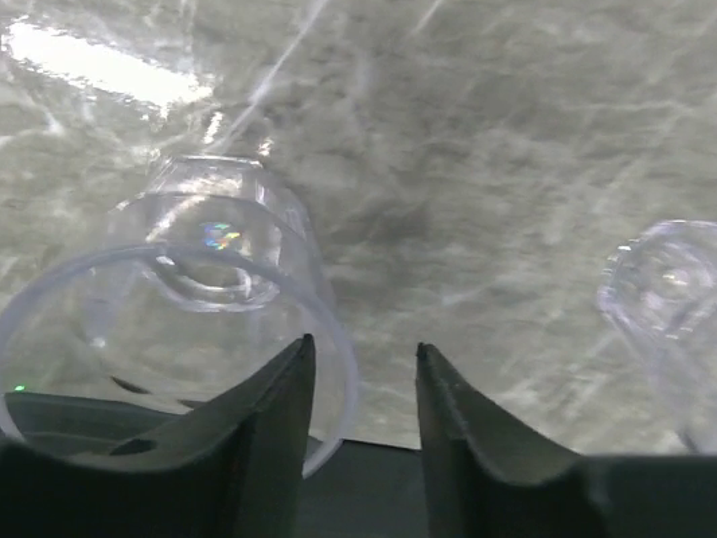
The camera's distance to the surface at (11, 369) comes out to 21.7 centimeters.
In terms of distance to the camera, between the surface at (650, 96) and the surface at (404, 328) the larger belongs to the surface at (404, 328).
The camera's distance to the surface at (607, 172) comes out to 21.0 centimeters.
Between the surface at (445, 319) and the surface at (572, 66), the greater distance from the camera belongs to the surface at (445, 319).
The camera depth at the surface at (35, 379) is 22.1 centimeters.
